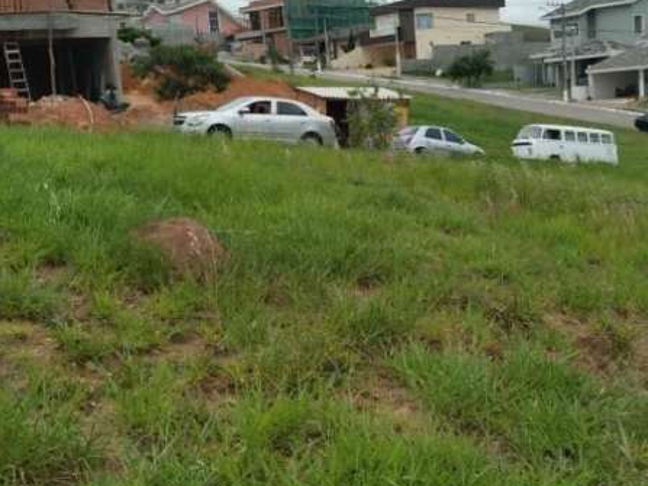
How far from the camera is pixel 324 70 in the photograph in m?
75.5

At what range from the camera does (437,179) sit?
9.34m

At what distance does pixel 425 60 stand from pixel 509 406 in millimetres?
76697

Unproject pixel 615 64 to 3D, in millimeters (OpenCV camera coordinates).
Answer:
(21043, -12867, 59115)

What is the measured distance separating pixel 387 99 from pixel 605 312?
21896mm

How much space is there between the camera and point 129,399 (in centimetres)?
331

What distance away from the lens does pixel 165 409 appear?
3.24 meters

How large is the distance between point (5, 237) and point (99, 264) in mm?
709

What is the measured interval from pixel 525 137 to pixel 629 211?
75.9 feet

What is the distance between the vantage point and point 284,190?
689cm

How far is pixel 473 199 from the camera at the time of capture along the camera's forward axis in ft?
27.2

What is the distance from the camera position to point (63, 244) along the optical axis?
190 inches

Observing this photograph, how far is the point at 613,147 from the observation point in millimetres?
30696

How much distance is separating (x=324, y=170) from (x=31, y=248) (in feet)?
16.0

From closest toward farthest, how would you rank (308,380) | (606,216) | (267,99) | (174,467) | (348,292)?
(174,467) → (308,380) → (348,292) → (606,216) → (267,99)

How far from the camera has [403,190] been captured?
799 cm

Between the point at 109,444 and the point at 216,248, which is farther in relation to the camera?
the point at 216,248

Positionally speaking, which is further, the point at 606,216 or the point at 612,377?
the point at 606,216

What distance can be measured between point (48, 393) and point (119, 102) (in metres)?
24.9

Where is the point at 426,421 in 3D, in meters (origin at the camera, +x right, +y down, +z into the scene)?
(0.41, 0.71, 3.37)

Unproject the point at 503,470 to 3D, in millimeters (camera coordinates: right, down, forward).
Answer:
(639, 807, 2990)

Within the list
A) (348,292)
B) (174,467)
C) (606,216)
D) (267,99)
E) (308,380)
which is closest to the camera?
(174,467)
